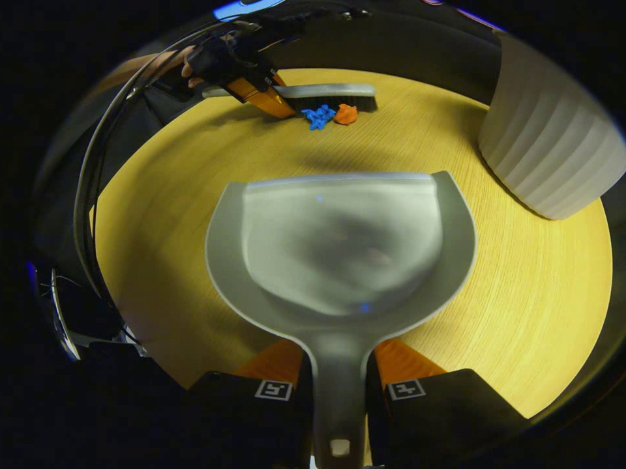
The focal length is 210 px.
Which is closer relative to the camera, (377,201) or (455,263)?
(455,263)

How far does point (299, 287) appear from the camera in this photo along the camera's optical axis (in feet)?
0.528

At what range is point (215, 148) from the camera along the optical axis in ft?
0.936

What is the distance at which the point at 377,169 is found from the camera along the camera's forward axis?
0.679ft

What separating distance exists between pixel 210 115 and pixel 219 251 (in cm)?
41.2

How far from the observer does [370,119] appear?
0.827ft

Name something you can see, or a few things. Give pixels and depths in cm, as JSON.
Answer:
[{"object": "dustpan", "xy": [343, 248], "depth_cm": 16.7}, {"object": "orange wad", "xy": [346, 114], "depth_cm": 24.5}, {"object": "blue wad", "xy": [318, 115], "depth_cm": 25.2}]

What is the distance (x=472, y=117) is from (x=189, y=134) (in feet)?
1.818

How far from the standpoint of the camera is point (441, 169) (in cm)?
19.2

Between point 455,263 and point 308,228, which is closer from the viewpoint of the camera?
point 455,263

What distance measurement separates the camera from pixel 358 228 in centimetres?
16.9

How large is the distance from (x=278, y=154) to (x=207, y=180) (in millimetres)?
107

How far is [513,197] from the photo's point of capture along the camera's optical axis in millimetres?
158

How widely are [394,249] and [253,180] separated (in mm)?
177

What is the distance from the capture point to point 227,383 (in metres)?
0.061

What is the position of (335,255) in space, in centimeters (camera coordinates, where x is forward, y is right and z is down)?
(16.6, 1.8, 1.9)

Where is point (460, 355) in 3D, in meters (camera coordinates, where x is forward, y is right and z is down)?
(0.111, 0.118, 0.115)
